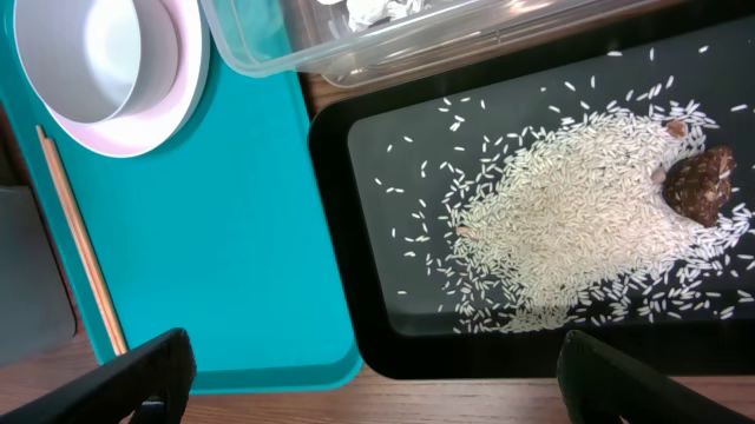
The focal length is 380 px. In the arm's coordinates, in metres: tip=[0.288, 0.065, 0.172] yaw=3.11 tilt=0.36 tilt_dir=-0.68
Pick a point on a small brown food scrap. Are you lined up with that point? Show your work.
Small brown food scrap: pixel (698, 184)
Spot straight below the gripper: (450, 209)
Error right in the image ~ 0.124 m
Error up in the image ~ 0.028 m
Image right, in the arm's axes = (cos(yaw), sin(yaw)) = (cos(3.11), sin(3.11)) = (-1.000, 0.032)
Image up, in the arm's axes = (-sin(yaw), cos(yaw)) = (-0.032, -1.000)
Move = error right * image right + error up * image up = 0.124 * (-1.000, 0.032) + 0.028 * (-0.032, -1.000) = (-0.125, -0.024) m
Target = tip + move = (0.288, 0.065) + (-0.125, -0.024) = (0.163, 0.041) m
Distance to move = sqrt((-0.125)**2 + (-0.024)**2) = 0.127 m
Lined up (within 0.02 m)? 0.127 >= 0.02, so no
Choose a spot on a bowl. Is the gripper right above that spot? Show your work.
Bowl: pixel (96, 45)
Spot straight below the gripper: (450, 209)
Error right in the image ~ -0.297 m
Error up in the image ~ 0.122 m
Image right, in the arm's axes = (cos(yaw), sin(yaw)) = (cos(3.11), sin(3.11)) = (-1.000, 0.032)
Image up, in the arm's axes = (-sin(yaw), cos(yaw)) = (-0.032, -1.000)
Move = error right * image right + error up * image up = -0.297 * (-1.000, 0.032) + 0.122 * (-0.032, -1.000) = (0.293, -0.132) m
Target = tip + move = (0.288, 0.065) + (0.293, -0.132) = (0.581, -0.067) m
Distance to move = sqrt(0.293**2 + (-0.132)**2) = 0.321 m
Lined up (within 0.02 m)? 0.321 >= 0.02, so no
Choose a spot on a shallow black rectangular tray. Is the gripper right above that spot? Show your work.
Shallow black rectangular tray: pixel (690, 346)
Spot straight below the gripper: (450, 209)
Error right in the image ~ 0.141 m
Error up in the image ~ -0.068 m
Image right, in the arm's axes = (cos(yaw), sin(yaw)) = (cos(3.11), sin(3.11)) = (-1.000, 0.032)
Image up, in the arm's axes = (-sin(yaw), cos(yaw)) = (-0.032, -1.000)
Move = error right * image right + error up * image up = 0.141 * (-1.000, 0.032) + (-0.068) * (-0.032, -1.000) = (-0.139, 0.073) m
Target = tip + move = (0.288, 0.065) + (-0.139, 0.073) = (0.149, 0.138) m
Distance to move = sqrt((-0.139)**2 + 0.073**2) = 0.157 m
Lined up (within 0.02 m)? 0.157 >= 0.02, so no
